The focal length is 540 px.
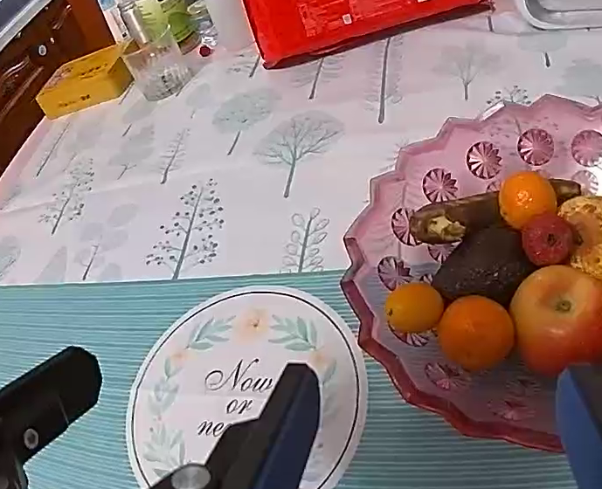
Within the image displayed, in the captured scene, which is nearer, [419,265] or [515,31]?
[419,265]

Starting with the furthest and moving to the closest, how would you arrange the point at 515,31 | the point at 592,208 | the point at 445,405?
the point at 515,31 → the point at 592,208 → the point at 445,405

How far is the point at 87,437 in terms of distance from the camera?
41.3cm

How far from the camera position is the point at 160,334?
1.490ft

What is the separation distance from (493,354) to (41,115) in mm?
1816

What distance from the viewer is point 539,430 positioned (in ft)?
0.754

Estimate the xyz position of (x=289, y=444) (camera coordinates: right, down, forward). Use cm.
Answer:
(-0.4, 3.9, 10.1)

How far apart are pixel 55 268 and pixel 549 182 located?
51.9 centimetres

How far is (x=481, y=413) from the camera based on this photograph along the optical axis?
0.255 m

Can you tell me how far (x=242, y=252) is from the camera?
1.568 feet

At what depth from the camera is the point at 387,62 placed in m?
0.598

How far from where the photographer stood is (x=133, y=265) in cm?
52.1

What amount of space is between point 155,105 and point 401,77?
1.162 ft

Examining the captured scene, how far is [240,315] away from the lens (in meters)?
0.435

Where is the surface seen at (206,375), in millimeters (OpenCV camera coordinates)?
(-77, 102, 410)

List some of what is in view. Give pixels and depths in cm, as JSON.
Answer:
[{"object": "red apple", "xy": [563, 307], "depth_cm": 27.8}, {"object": "avocado", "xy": [480, 268], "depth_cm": 31.6}, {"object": "pink scalloped bowl", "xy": [523, 150], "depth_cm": 38.2}, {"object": "browned banana", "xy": [453, 220], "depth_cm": 32.9}]

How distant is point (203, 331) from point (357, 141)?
0.777ft

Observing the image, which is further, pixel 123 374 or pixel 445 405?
pixel 123 374
